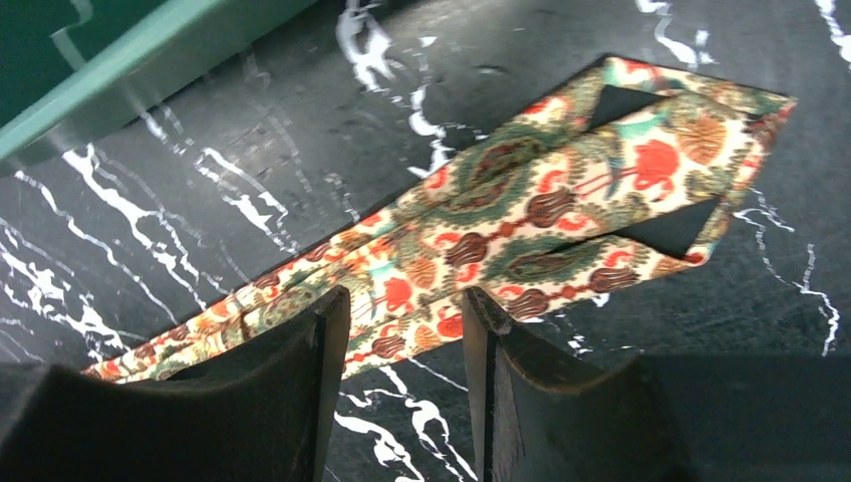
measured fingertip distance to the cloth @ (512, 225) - 0.047 m
